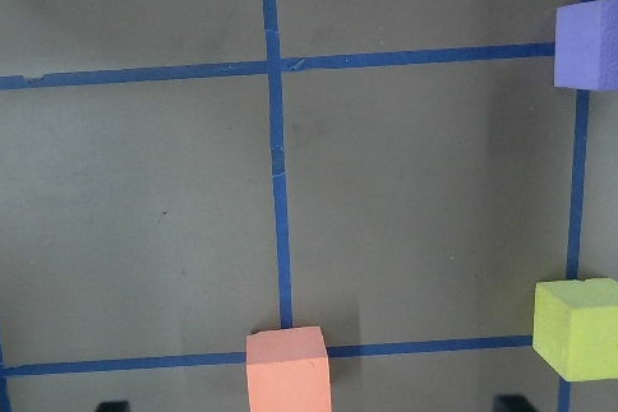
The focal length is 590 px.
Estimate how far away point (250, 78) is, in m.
0.45
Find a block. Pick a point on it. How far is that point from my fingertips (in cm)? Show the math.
Where the fingertips would meet: pixel (308, 411), depth ~ 16.0 cm
Block: pixel (289, 364), depth ~ 43.1 cm
Forward = object depth - fingertip depth = 43.1 - 16.0 = 27.1 cm
Right of the fingertips ~ 0.6 cm
Down from the fingertips ~ 6.3 cm
Total distance = sqrt(forward**2 + right**2 + down**2) = sqrt(27.1**2 + 0.6**2 + 6.3**2) = 27.8 cm
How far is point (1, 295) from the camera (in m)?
0.48
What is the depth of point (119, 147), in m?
0.46
